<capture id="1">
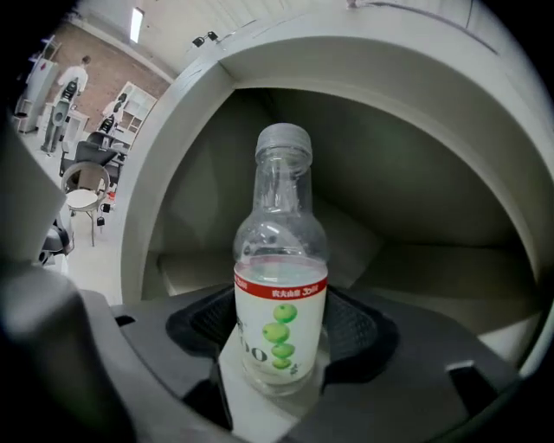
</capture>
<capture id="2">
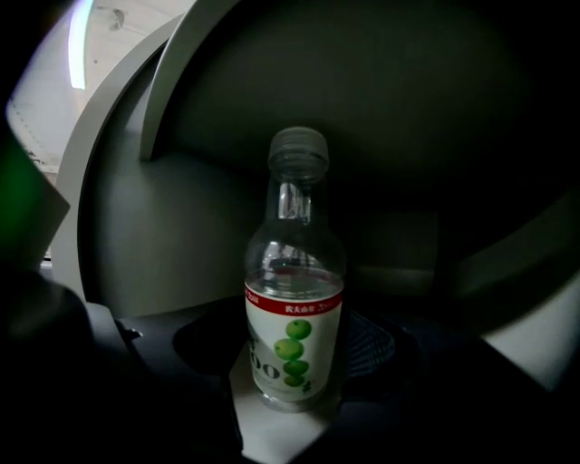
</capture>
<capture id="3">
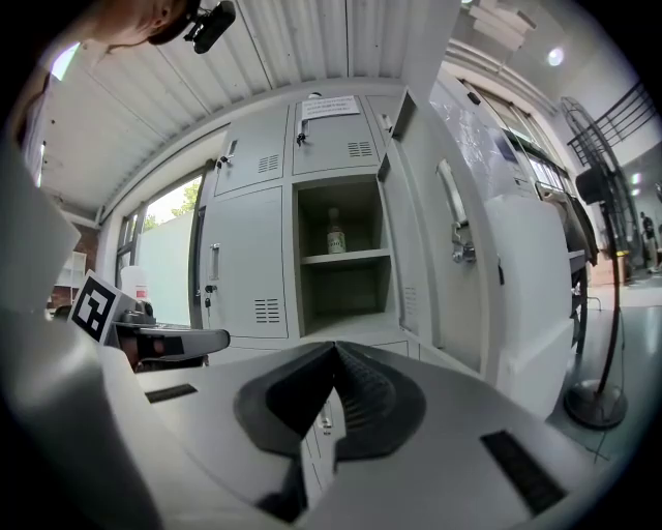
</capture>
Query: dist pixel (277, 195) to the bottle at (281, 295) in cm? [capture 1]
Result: Around 5.4 cm
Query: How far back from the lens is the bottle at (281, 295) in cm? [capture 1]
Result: Around 5.8 cm
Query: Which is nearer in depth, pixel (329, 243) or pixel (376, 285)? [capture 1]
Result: Pixel (376, 285)
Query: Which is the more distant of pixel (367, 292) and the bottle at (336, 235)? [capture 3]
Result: Pixel (367, 292)
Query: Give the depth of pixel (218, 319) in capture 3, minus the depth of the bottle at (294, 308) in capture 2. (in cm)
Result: 32.2 cm
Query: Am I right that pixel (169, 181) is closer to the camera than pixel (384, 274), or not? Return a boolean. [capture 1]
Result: True
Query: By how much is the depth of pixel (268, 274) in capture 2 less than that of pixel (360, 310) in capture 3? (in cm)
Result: 62.7 cm
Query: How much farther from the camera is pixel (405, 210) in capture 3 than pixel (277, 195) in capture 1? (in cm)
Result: 20.6 cm
